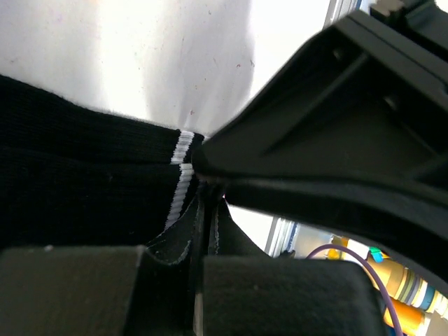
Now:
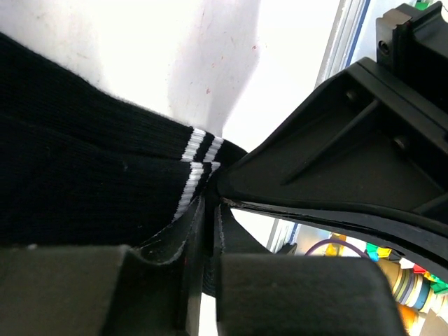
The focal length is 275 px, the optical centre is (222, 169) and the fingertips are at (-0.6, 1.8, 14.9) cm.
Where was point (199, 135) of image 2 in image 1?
[187, 137]
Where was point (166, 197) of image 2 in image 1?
[156, 201]
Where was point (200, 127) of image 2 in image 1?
[188, 129]
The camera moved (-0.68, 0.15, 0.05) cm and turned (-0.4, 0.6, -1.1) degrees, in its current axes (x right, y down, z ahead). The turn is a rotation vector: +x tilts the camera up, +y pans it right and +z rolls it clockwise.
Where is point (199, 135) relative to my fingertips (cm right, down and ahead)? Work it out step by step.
In image 1: (187, 137)
Lens distortion: small
Corrected for the turn = (187, 137) rotated by (0.4, -0.6, 1.1) degrees = (185, 134)
Disparity in x = 185 - 199 = -14 px
Pixels from centre = 185 - 222 = -37 px
Depth = (focal length * move right - pixels from centre * move ahead) / disparity = (275 * (-0.68) - (-37) * 0.05) / (-14) = (-187 - (-1.85)) / (-14) = -185.15 / (-14) = 13.2 cm
Right of the camera = (x - centre x) * depth / focal length = (199 - 222) * 13.2 / 275 = -1.1 cm
Down from the camera = (y - centre y) * depth / focal length = (135 - 169) * 13.2 / 275 = -1.6 cm
Offset = (right, down, depth) - fingertips = (-1.1, -1.6, 13.2) - (-0.6, 1.8, 14.9) = (-0.5, -3.4, -1.7) cm
Between the fingers? no
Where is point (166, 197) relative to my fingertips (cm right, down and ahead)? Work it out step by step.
In image 1: (156, 201)
Lens distortion: small
Corrected for the turn = (156, 201) rotated by (0.4, -0.6, 1.1) degrees = (152, 198)
Disparity in x = 152 - 166 = -14 px
Pixels from centre = 152 - 222 = -70 px
Depth = (focal length * move right - pixels from centre * move ahead) / disparity = (275 * (-0.68) - (-70) * 0.05) / (-14) = (-187 - (-3.5)) / (-14) = -183.5 / (-14) = 13.1 cm
Right of the camera = (x - centre x) * depth / focal length = (166 - 222) * 13.1 / 275 = -2.7 cm
Down from the camera = (y - centre y) * depth / focal length = (197 - 169) * 13.1 / 275 = 1.3 cm
Offset = (right, down, depth) - fingertips = (-2.7, 1.3, 13.1) - (-0.6, 1.8, 14.9) = (-2.1, -0.5, -1.8) cm
Between the fingers? maybe
